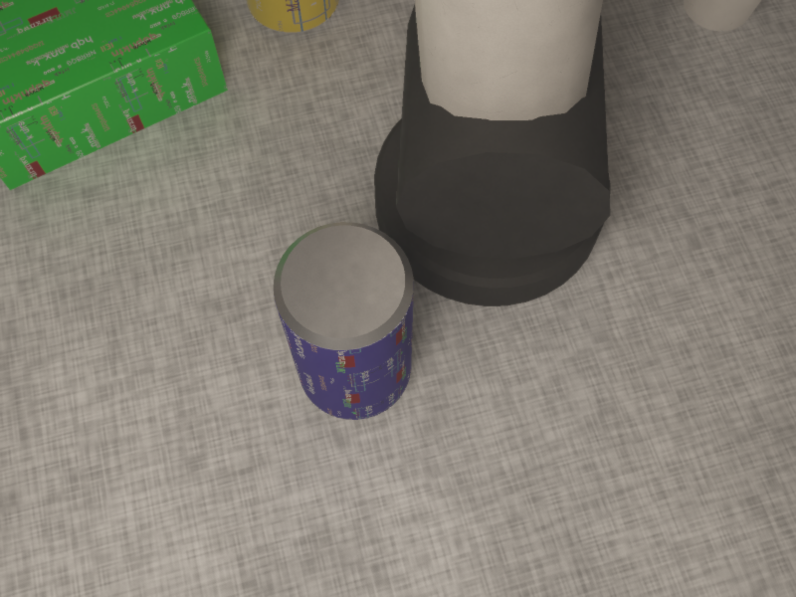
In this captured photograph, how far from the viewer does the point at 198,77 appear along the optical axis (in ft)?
1.91

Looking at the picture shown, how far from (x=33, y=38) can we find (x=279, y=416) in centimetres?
27.8

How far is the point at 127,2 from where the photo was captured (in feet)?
1.84

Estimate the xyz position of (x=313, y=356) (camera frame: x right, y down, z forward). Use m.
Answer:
(-0.040, 0.028, 0.425)

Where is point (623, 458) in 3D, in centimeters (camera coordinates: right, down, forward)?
(12.7, 9.0, 50.7)

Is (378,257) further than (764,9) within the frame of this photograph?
No

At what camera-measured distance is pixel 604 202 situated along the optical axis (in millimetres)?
446

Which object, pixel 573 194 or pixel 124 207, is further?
pixel 124 207

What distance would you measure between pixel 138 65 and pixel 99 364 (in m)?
0.18

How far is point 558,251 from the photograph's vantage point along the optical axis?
20.49 inches

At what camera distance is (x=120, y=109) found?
57.0 cm

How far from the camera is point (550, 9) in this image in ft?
1.16

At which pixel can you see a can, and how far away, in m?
[347, 317], 0.410 m

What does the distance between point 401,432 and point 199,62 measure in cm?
26.7

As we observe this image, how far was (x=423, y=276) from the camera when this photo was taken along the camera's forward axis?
1.749ft

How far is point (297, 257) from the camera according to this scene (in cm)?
42.2

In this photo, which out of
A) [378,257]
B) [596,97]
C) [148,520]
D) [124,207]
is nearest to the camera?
[378,257]

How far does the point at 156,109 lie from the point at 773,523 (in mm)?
450
